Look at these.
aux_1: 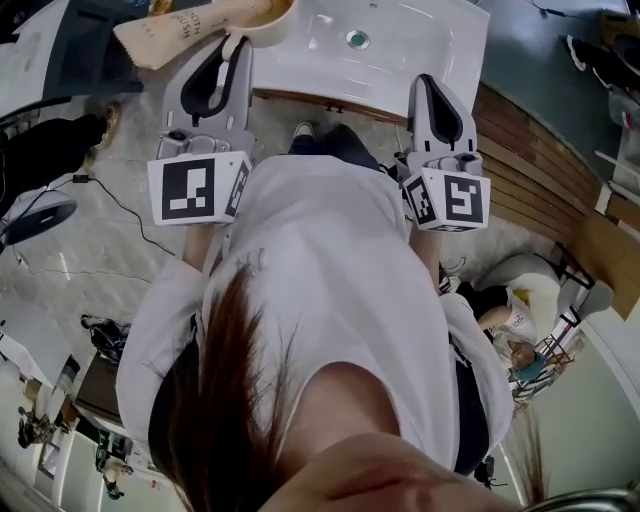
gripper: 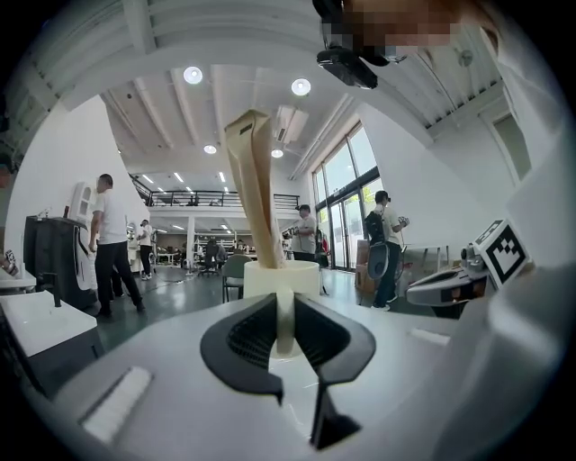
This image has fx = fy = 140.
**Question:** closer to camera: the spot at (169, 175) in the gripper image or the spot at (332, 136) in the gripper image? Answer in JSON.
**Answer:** {"answer": "spot at (332, 136) in the gripper image"}

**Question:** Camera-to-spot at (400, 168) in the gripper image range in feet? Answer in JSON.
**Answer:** {"answer_ft": 7.0}

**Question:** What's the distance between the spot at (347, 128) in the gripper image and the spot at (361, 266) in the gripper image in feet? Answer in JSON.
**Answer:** {"answer_ft": 14.3}

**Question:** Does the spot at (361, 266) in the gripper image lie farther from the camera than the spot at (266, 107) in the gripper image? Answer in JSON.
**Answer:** {"answer": false}

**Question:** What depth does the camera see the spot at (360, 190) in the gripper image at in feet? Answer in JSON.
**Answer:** {"answer_ft": 11.8}

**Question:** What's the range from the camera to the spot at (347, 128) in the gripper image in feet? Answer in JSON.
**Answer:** {"answer_ft": 12.2}

